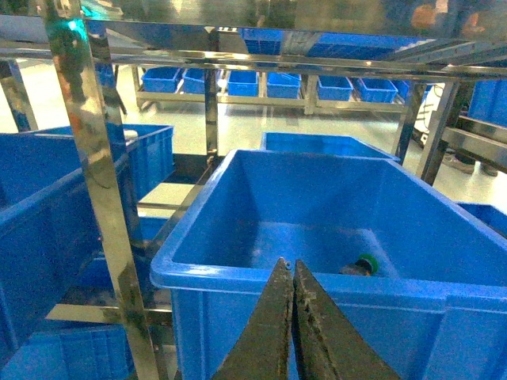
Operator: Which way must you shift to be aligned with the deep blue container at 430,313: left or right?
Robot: right
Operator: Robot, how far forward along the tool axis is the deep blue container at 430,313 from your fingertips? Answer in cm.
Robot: 10.2
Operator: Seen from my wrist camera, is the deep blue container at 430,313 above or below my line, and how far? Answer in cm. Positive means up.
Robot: -14.1
